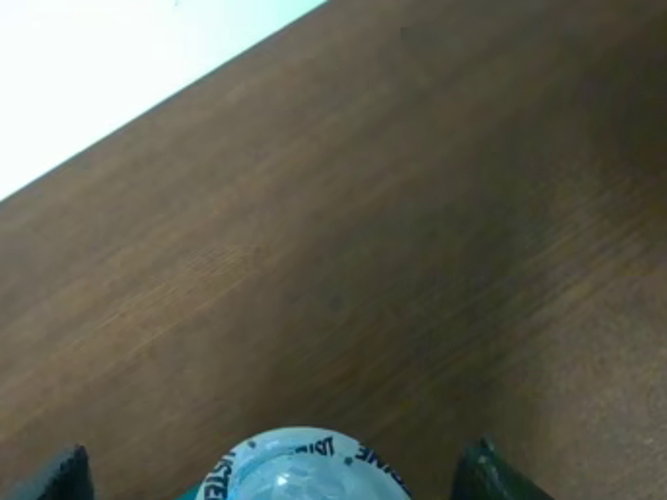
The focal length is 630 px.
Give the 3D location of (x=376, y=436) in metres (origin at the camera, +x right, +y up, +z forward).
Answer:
(0.017, -0.075, 0.255)

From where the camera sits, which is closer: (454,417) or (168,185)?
(454,417)

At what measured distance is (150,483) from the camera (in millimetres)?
259

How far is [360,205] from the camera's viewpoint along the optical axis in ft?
1.039

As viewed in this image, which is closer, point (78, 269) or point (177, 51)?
point (78, 269)

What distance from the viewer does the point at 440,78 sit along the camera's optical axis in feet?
1.156

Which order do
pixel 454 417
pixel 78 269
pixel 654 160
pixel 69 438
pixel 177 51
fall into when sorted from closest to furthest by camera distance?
pixel 454 417 → pixel 69 438 → pixel 654 160 → pixel 78 269 → pixel 177 51

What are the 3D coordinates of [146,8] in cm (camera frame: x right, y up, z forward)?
(-10.4, 13.4, 34.4)

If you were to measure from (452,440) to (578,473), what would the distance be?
0.149 feet

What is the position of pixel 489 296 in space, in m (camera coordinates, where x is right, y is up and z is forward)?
(0.066, -0.020, 0.279)

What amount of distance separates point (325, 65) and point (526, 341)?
0.202 m

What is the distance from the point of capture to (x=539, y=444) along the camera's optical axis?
0.244 meters

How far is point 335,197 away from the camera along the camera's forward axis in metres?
0.323

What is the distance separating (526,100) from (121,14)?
0.221 m

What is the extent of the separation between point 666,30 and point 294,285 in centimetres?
23.5

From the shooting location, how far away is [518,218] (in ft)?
0.974

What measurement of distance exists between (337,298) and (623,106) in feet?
0.557

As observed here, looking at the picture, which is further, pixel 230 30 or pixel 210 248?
pixel 230 30

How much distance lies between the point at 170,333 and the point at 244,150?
113 millimetres

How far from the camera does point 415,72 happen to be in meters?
0.359

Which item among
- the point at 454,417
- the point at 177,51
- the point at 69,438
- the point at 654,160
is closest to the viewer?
the point at 454,417

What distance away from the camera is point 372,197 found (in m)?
0.319

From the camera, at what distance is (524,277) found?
28.1cm
